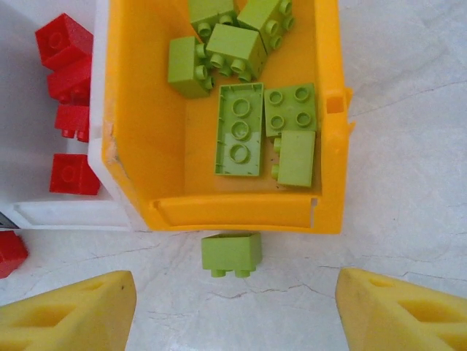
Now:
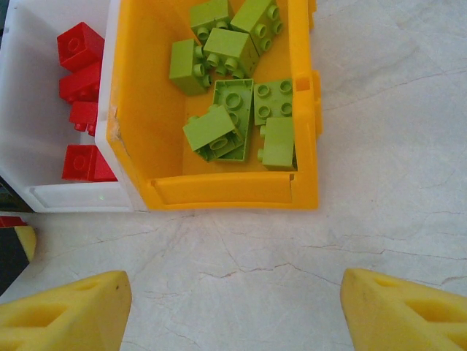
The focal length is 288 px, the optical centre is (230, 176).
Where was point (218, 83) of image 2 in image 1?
[223, 88]
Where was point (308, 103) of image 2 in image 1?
[341, 128]
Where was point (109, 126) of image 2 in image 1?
[105, 145]
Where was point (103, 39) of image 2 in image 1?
[90, 35]
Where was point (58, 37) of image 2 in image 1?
[37, 32]
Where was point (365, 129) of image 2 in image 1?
[387, 141]
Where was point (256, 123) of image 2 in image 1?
[268, 135]
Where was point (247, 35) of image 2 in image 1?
[257, 33]
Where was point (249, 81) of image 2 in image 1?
[259, 85]
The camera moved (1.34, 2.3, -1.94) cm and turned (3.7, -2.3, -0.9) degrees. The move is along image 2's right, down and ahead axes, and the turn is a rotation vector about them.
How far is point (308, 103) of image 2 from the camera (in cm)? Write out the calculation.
Match in image 1: (341, 128)
Lens distortion: small
Corrected for the turn = (341, 128) rotated by (-3.7, 2.3, 0.9) degrees = (354, 148)
Shift in x = 354 - 308 = 46 px
Pixels from centre = 354 - 230 = 124 px
Depth = (focal length * move right - pixels from centre * move ahead) / shift = (288 * 1.34 - 124 * (-1.94)) / 46 = (385.92 - (-240.56)) / 46 = 626.48 / 46 = 13.6 cm
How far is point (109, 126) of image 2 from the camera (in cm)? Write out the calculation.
Match in image 1: (105, 145)
Lens distortion: small
Corrected for the turn = (105, 145) rotated by (-3.7, 2.3, 0.9) degrees = (119, 162)
Shift in y = 162 - 126 = 36 px
Pixels from centre = 162 - 176 = -14 px
Depth = (focal length * move down - pixels from centre * move ahead) / shift = (288 * 2.3 - (-14) * (-1.94)) / 36 = (662.4 - 27.16) / 36 = 635.24 / 36 = 17.6 cm
